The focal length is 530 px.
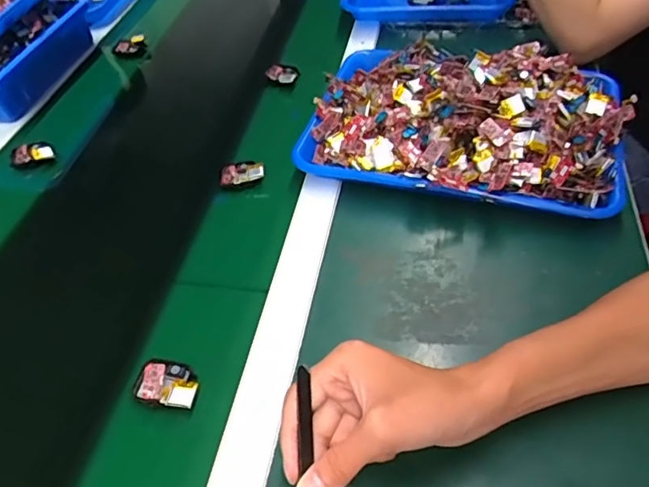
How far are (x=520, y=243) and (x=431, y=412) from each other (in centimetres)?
23.8

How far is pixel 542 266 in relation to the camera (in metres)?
0.471

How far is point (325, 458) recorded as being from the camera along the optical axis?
12.68 inches

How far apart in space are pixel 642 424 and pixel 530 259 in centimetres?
16.2

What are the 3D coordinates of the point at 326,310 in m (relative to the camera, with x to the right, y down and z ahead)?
(0.002, 0.058, 0.468)

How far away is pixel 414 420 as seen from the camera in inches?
12.26

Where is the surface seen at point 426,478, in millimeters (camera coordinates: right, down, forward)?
(70, 161, 362)

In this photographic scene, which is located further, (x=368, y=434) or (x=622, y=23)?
(x=622, y=23)

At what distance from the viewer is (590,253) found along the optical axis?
0.473 meters

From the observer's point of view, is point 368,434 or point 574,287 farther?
point 574,287

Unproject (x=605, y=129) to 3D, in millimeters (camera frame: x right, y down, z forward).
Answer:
(274, -111, 508)

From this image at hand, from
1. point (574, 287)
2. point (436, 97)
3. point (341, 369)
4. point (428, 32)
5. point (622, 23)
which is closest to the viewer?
point (341, 369)

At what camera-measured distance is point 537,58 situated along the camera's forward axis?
22.55 inches

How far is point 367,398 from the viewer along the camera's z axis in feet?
1.070

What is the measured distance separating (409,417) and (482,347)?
13.7 cm

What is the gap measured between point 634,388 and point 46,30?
32.54 inches

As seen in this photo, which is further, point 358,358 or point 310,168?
point 310,168

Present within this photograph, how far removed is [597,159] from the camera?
20.36 inches

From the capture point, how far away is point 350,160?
0.557 metres

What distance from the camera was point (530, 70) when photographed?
1.819 ft

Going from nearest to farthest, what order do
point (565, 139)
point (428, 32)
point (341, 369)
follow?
point (341, 369) < point (565, 139) < point (428, 32)

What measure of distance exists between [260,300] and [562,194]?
296mm

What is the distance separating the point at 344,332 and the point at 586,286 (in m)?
0.216
